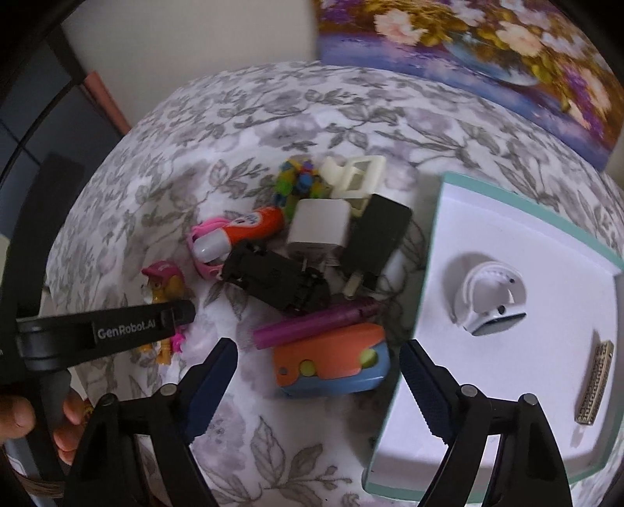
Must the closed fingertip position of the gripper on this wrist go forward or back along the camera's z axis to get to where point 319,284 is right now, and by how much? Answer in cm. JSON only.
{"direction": "forward", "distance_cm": 3.3}

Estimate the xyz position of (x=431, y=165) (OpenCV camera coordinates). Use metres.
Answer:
(0.111, -0.105, 0.194)

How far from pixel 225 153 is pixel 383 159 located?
194 millimetres

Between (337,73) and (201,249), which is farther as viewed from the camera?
(337,73)

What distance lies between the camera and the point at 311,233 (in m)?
0.158

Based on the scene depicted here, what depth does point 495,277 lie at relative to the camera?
5.78 inches

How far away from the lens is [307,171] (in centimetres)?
17.3

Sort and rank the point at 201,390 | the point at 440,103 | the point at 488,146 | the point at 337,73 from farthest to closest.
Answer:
1. the point at 337,73
2. the point at 440,103
3. the point at 488,146
4. the point at 201,390

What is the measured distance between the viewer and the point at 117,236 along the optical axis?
24.6 centimetres

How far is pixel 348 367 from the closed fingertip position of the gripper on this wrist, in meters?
0.024

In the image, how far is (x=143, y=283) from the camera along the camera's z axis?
0.206 m

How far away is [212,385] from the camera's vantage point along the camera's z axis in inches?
3.19

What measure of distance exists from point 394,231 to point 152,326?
0.465ft

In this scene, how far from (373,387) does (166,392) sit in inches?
4.38

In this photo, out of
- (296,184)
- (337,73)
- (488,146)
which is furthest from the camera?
(337,73)

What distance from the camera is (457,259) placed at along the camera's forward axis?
15.9 centimetres

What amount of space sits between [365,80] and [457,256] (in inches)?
12.61

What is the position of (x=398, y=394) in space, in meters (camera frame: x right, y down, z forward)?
(0.053, 0.077, 0.134)

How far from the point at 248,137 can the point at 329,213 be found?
177 millimetres

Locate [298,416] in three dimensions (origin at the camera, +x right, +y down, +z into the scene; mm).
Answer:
(-12, 96, 141)

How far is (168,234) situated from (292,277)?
0.164 meters

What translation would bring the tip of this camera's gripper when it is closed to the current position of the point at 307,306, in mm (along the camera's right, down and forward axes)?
(-7, -15, 28)

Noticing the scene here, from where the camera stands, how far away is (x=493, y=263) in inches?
5.31

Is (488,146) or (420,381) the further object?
(488,146)

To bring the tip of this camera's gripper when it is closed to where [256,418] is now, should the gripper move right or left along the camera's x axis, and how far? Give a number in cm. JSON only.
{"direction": "left", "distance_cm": 4.4}

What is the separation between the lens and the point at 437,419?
0.068 m

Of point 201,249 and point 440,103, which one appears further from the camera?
point 440,103
